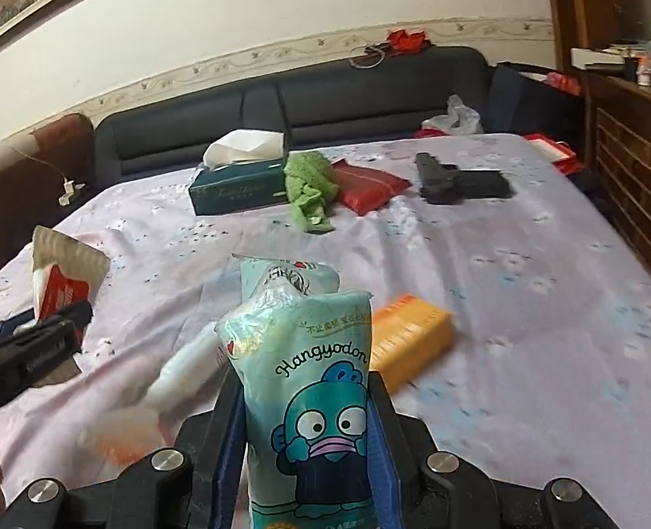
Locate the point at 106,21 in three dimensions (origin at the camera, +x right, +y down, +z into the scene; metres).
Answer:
(-1.082, -1.239, 1.638)

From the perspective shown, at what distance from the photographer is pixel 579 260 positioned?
13.48 inches

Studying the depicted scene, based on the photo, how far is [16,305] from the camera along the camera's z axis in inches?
17.82

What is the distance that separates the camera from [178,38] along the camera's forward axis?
5.486ft

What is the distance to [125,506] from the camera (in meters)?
0.06

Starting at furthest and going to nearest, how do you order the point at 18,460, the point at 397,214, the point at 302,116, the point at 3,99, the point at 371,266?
1. the point at 3,99
2. the point at 302,116
3. the point at 397,214
4. the point at 371,266
5. the point at 18,460

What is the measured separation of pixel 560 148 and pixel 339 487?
1287mm

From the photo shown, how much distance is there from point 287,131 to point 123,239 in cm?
111.4

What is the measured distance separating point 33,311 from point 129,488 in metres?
0.25

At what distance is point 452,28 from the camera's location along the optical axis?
1493 mm

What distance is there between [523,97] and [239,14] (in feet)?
4.07

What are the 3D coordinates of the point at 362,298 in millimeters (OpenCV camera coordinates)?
(11, 9, 118)

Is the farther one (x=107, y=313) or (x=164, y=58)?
(x=164, y=58)

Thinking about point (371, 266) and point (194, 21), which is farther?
point (194, 21)

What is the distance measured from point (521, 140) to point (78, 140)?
1986mm

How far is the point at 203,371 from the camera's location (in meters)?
0.28

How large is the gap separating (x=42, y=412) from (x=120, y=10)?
2.06m

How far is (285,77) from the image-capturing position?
1566 mm

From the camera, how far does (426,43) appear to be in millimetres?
1489

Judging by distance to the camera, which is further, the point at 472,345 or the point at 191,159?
the point at 191,159

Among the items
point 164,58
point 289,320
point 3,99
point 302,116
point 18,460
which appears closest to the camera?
point 289,320

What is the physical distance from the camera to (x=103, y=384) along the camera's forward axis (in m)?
0.30

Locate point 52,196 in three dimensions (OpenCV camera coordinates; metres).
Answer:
(-1.261, -0.324, 1.628)
